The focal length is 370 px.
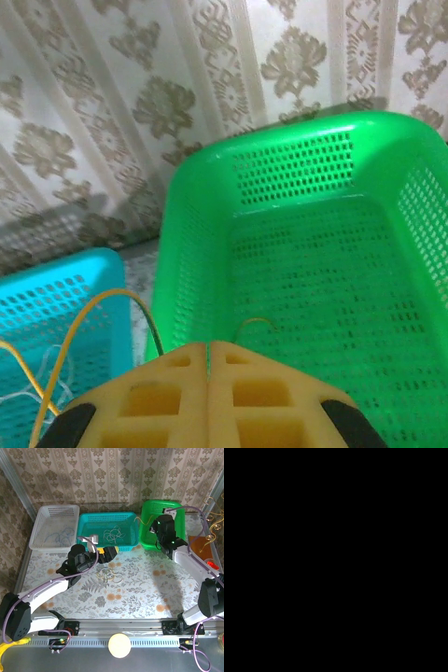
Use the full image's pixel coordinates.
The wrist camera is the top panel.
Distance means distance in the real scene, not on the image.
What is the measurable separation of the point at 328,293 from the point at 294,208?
0.394 ft

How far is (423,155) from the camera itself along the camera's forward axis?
13.59 inches

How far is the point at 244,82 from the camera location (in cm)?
38.0

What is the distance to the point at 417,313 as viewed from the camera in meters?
0.336

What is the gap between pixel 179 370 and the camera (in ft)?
0.248

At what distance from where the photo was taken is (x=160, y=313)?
0.950 ft

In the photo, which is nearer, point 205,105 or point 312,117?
point 205,105

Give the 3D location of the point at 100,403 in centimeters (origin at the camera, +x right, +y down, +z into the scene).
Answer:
(-2.2, 3.2, 6.3)

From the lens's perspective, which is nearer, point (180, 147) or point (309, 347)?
point (309, 347)

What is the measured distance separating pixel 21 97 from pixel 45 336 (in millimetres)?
250

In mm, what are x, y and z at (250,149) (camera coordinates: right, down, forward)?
(30, -84, 414)

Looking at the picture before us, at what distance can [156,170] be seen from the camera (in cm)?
43.4

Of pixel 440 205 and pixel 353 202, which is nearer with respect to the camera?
pixel 440 205

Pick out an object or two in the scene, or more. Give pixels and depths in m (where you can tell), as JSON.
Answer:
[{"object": "green basket", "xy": [182, 186], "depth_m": 0.393}, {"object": "teal basket", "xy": [14, 281], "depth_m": 0.342}, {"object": "yellow cable", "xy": [117, 292]}]

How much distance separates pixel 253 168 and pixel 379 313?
20.1cm

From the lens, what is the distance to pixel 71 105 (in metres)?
0.360

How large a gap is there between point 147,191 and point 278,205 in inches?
6.47

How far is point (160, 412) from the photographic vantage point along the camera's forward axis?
7.2 centimetres
